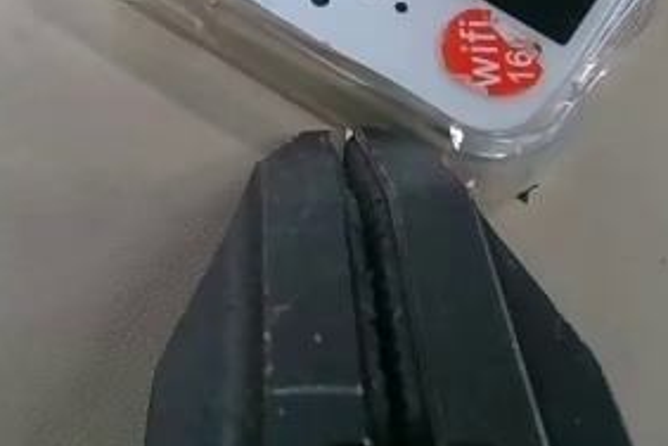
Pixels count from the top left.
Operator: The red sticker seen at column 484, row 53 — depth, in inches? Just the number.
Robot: 4.0
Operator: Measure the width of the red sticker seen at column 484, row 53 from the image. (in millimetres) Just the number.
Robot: 11
